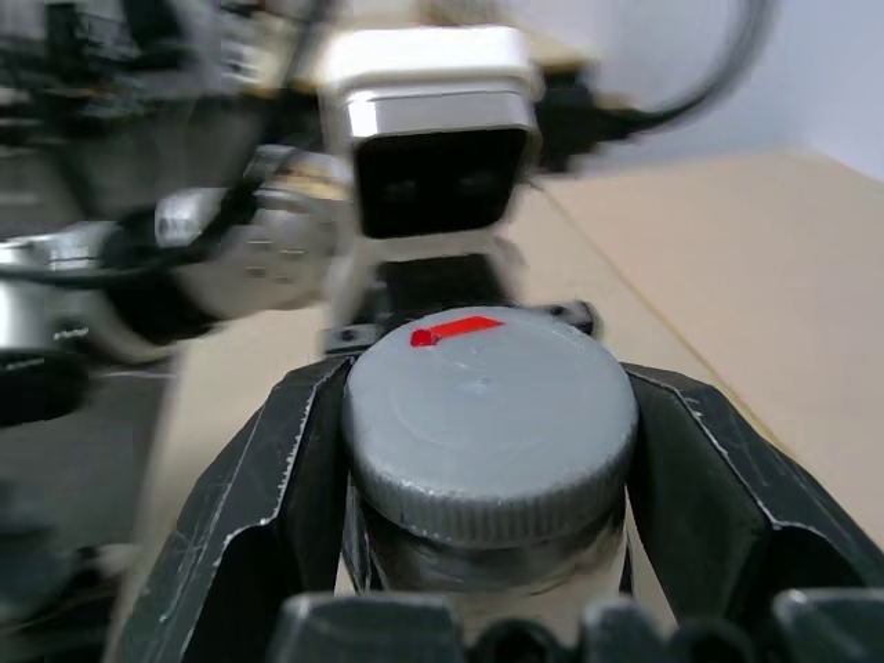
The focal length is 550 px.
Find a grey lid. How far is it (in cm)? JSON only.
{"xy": [489, 435], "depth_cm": 7.8}
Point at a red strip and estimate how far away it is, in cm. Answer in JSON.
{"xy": [477, 323], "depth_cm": 10.6}
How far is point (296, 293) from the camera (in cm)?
24.1
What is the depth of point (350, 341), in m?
0.140
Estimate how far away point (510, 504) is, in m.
0.070
